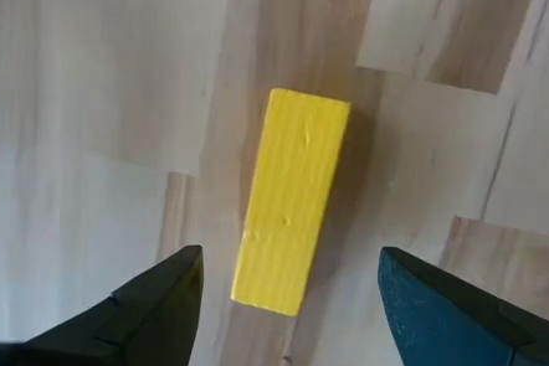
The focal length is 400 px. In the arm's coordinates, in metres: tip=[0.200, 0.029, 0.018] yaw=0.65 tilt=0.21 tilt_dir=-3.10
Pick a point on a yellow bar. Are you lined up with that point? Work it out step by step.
Yellow bar: pixel (292, 200)
Spot straight below the gripper: (303, 243)
Offset right in the picture ≈ -0.004 m
Offset up in the picture ≈ 0.014 m
Picture right, in the arm's axes = (cos(yaw), sin(yaw)) = (cos(0.65), sin(0.65)) = (0.796, 0.605)
Picture up, in the arm's axes = (-sin(yaw), cos(yaw)) = (-0.605, 0.796)
Move = offset right · picture right + offset up · picture up = -0.004 · (0.796, 0.605) + 0.014 · (-0.605, 0.796) = (-0.012, 0.009) m
New position = tip + move = (0.200, 0.029) + (-0.012, 0.009) = (0.188, 0.038) m
Length of the move = √((-0.012)² + 0.009²) = 0.015 m
Lined up (within 0.02 m)? 0.015 < 0.02, so yes
